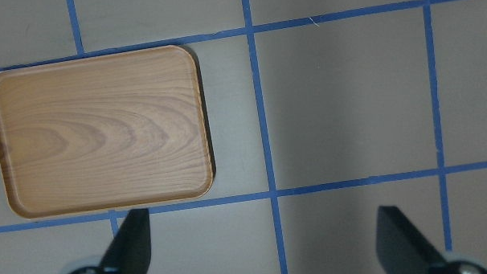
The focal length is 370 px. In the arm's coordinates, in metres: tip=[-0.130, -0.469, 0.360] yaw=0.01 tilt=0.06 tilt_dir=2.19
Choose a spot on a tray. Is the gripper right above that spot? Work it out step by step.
Tray: pixel (104, 132)
Where the gripper would land: (251, 106)
Error right in the picture ≈ -0.215 m
Error up in the picture ≈ -0.036 m
Picture right, in the arm's axes = (cos(yaw), sin(yaw)) = (cos(0.01), sin(0.01)) = (1.000, 0.010)
Picture up, in the arm's axes = (-sin(yaw), cos(yaw)) = (-0.010, 1.000)
Move = error right × picture right + error up × picture up = -0.215 × (1.000, 0.010) + (-0.036) × (-0.010, 1.000) = (-0.215, -0.038) m
Goal = tip + move = (-0.130, -0.469) + (-0.215, -0.038) = (-0.345, -0.507) m
Length of the move = √((-0.215)² + (-0.038)²) = 0.218 m
Lined up (within 0.02 m)? 0.218 ≥ 0.02, so no
